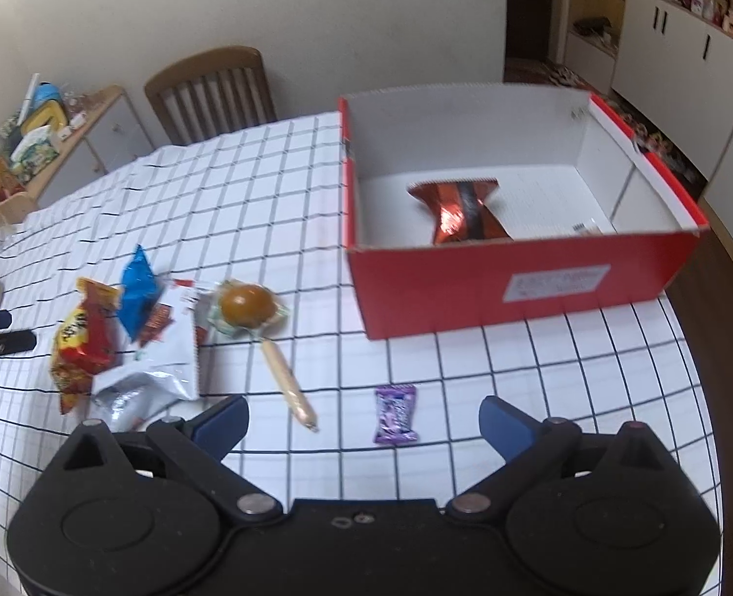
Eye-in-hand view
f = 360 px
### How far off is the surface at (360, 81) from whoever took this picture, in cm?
I'd say 105.8 centimetres.

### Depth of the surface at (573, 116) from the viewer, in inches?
I'd say 12.8 inches.

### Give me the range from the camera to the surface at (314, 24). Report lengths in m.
Looks like 0.869 metres.

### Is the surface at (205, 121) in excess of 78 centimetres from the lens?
yes

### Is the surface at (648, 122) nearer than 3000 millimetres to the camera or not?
yes

